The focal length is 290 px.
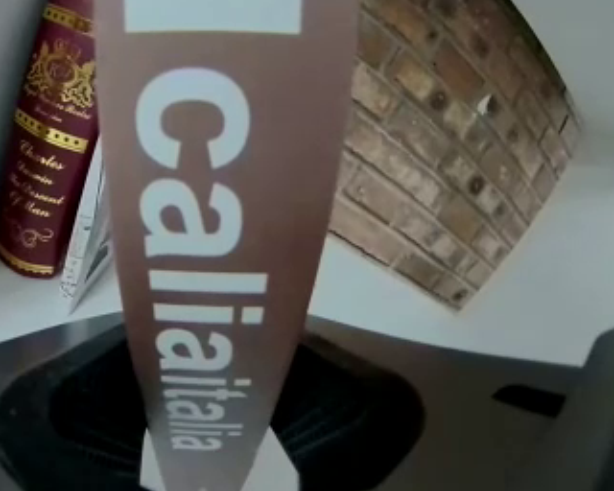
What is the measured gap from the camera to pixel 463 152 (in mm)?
484

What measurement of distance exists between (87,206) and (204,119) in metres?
0.122

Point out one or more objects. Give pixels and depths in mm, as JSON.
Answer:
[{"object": "dark red book", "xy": [47, 142], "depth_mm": 101}]

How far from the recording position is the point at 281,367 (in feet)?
0.264

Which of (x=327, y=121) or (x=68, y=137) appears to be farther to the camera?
(x=68, y=137)

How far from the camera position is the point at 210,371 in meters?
0.076

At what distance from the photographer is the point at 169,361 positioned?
7.0cm

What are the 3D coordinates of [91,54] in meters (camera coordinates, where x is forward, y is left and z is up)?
(0.087, 0.094, 0.085)

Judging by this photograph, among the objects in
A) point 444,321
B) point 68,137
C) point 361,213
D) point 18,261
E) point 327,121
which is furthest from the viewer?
point 444,321

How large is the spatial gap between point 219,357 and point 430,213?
52.0 cm

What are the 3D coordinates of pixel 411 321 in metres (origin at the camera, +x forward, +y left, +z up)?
(0.506, -0.171, -0.124)

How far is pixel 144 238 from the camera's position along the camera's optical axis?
0.157 ft

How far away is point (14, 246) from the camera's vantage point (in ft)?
0.413

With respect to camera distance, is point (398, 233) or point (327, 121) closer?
point (327, 121)

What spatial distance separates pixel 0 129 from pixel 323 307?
381 millimetres

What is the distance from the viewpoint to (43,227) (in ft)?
0.415

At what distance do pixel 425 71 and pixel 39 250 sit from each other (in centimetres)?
50.5

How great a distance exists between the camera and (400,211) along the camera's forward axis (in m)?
0.508
